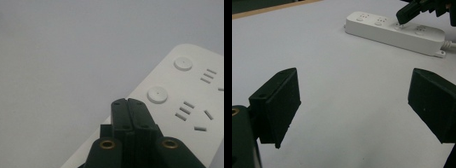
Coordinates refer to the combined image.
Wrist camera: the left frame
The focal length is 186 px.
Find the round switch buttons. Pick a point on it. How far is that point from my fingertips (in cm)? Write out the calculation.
Where the fingertips would meet: pixel (120, 112), depth: about 11.2 cm
Round switch buttons: pixel (157, 94), depth: about 13.5 cm
Ahead = object depth - fingertip depth = 13.5 - 11.2 = 2.3 cm
Right of the fingertips: about 2.9 cm
Down from the fingertips: about -1.2 cm
Distance = sqrt(ahead^2 + right^2 + down^2) = sqrt(2.3^2 + 2.9^2 + (-1.2)^2) = 3.9 cm
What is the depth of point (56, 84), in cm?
18.8
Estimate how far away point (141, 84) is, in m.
0.143
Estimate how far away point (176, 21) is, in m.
0.250
